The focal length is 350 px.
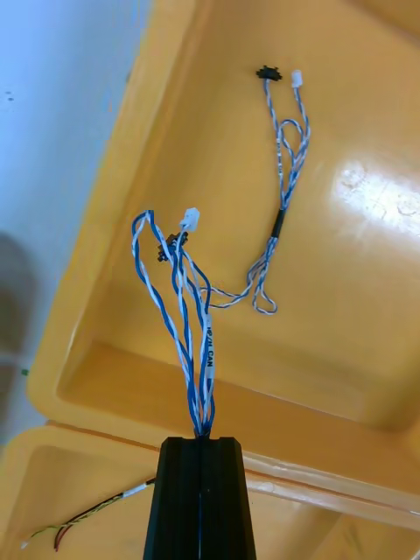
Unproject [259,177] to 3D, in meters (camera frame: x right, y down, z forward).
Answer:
(0.037, -0.067, 0.226)

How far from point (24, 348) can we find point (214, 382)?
0.482ft

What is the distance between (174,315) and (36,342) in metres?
0.105

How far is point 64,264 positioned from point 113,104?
108 mm

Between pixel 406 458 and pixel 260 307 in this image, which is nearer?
pixel 260 307

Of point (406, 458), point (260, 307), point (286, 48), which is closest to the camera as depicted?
point (286, 48)

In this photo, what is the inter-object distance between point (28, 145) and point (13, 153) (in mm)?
11

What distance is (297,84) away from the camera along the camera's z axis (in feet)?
0.679

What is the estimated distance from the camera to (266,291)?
25.4 centimetres

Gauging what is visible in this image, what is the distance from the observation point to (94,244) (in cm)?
16.9

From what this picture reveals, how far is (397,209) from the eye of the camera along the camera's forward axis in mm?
242

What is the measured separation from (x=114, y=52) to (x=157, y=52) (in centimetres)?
6.8

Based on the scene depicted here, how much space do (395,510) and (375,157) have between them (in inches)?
10.10

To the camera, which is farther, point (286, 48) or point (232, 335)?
point (232, 335)

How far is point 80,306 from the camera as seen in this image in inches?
6.99

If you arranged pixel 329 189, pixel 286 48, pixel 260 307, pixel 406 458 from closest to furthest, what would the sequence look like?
pixel 286 48, pixel 329 189, pixel 260 307, pixel 406 458

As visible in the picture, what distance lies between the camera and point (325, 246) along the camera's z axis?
0.246 metres

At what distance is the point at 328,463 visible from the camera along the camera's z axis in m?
0.245

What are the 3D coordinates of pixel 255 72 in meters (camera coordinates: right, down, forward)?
(0.032, -0.124, 0.205)

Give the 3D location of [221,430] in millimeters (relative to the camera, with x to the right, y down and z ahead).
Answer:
(13, 102, 231)

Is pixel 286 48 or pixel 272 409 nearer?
pixel 286 48

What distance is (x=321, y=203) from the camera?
9.25 inches

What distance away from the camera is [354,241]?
9.72 inches
